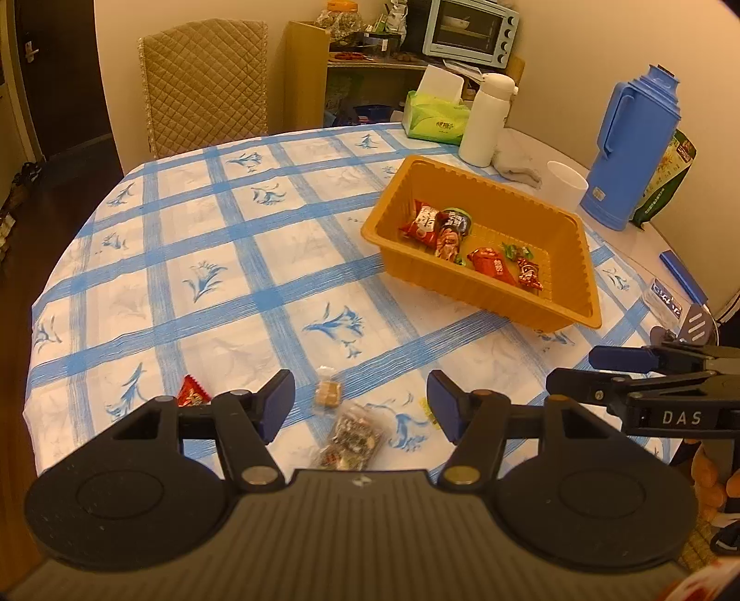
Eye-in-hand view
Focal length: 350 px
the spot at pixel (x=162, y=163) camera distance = 50.8 centimetres
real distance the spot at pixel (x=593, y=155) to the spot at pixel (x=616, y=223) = 71.6 centimetres
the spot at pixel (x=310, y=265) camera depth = 39.0 centimetres
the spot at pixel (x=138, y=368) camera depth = 27.7 centimetres
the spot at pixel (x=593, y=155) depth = 102.9 centimetres
